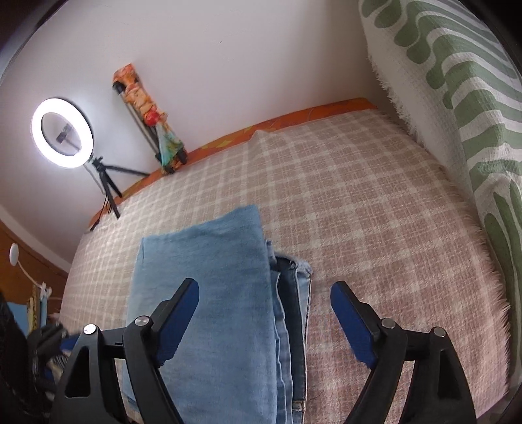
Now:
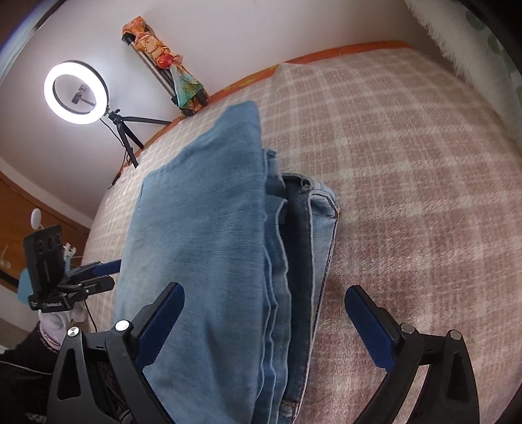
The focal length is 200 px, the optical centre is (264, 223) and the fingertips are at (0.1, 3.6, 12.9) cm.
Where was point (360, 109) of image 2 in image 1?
[325, 184]
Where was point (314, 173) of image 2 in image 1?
[292, 243]
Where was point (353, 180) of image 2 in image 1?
[321, 249]
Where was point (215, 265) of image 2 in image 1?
[236, 320]
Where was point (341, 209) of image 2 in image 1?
[313, 271]
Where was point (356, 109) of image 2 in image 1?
[322, 184]
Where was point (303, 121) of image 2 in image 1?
[279, 195]
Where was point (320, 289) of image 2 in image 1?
[305, 326]
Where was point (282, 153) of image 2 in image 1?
[265, 226]
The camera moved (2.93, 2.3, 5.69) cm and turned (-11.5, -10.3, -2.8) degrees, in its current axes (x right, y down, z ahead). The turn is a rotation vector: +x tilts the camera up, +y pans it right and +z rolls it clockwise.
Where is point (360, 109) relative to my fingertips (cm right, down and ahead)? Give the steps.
Match in image 1: (325, 184)
Lens distortion: too large to triangulate
Estimated depth ≈ 16.5 cm
Right of the camera ≈ 9.9 cm
Down from the camera ≈ -11.7 cm
Offset = (right, down, depth) - fingertips = (9.9, -11.7, 16.5) - (0.1, 3.6, 12.9) = (9.8, -15.3, 3.6) cm
Between the fingers? no
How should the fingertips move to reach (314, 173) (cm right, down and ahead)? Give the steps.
Match in image 1: (292, 243)
Lens distortion: too large to triangulate
Estimated depth ≈ 16.0 cm
Right of the camera ≈ 4.2 cm
Down from the camera ≈ -4.2 cm
Offset = (right, down, depth) - fingertips = (4.2, -4.2, 16.0) - (0.1, 3.6, 12.9) = (4.1, -7.8, 3.1) cm
Between the fingers? no
